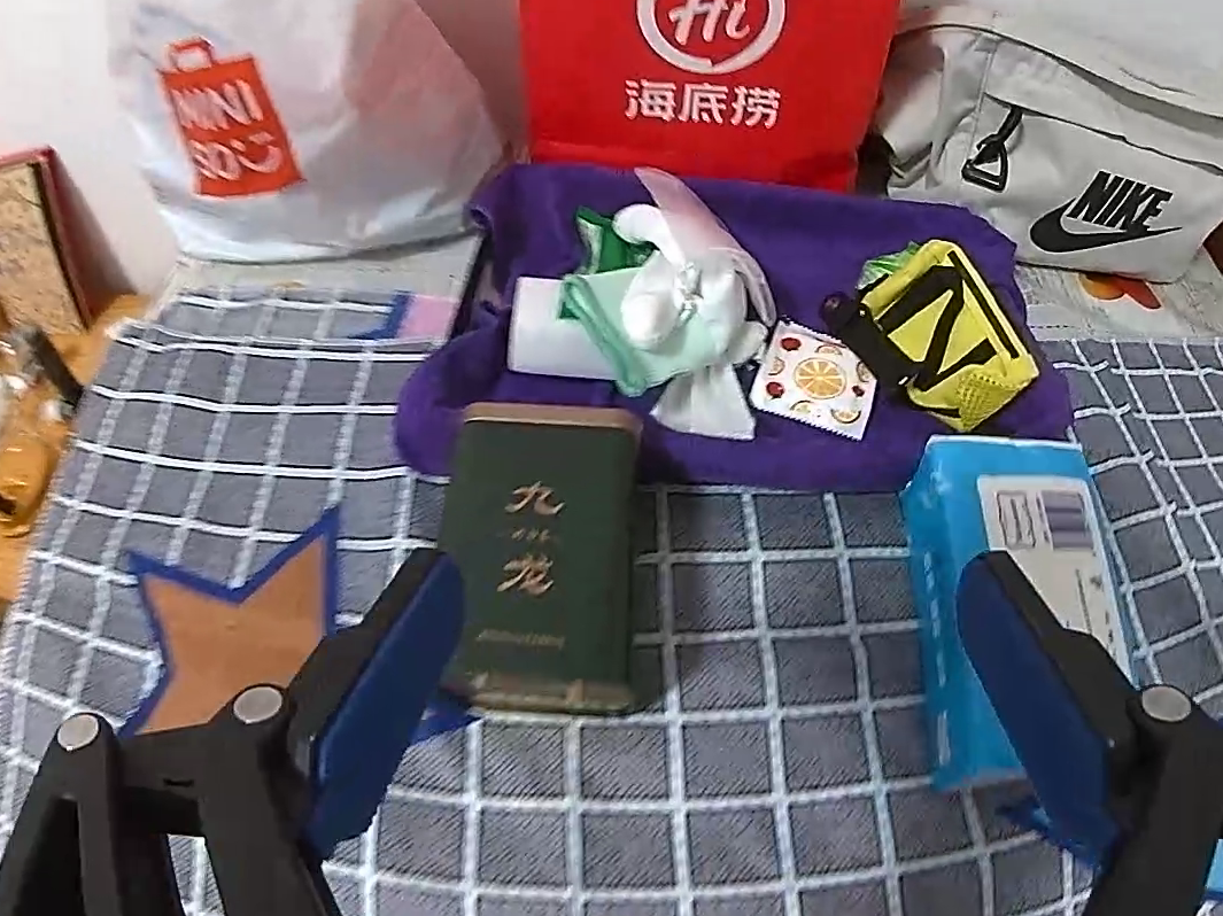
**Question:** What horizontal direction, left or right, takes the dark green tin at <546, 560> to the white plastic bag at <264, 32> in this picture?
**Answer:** left

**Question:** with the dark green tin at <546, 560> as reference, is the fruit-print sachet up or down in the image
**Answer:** up

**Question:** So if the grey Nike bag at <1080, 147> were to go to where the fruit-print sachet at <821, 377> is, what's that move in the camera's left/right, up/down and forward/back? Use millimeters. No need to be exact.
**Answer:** 199 to the left, then 161 down, then 45 back

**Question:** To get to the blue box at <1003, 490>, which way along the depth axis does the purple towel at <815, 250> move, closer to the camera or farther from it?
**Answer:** closer

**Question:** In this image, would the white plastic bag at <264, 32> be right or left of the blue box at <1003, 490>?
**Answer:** left

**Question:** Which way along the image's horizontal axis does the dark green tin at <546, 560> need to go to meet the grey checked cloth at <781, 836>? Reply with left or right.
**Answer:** right

